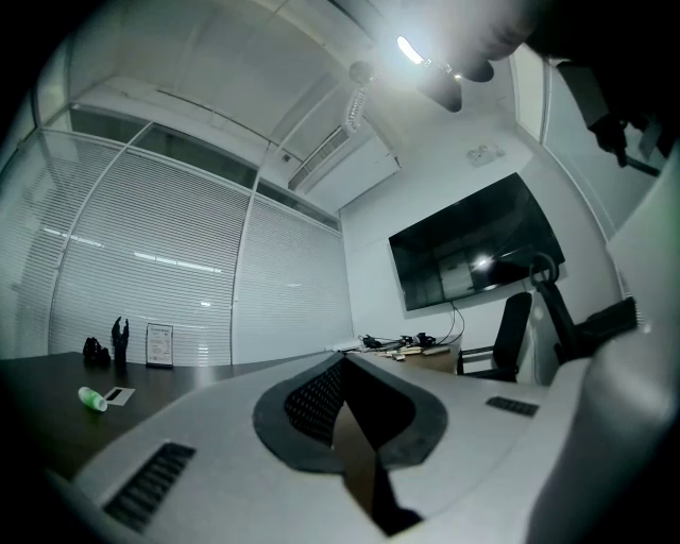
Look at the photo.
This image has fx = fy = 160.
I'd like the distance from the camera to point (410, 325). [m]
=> 1.42
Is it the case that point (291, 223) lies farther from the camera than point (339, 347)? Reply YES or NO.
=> YES
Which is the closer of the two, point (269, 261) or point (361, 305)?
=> point (269, 261)
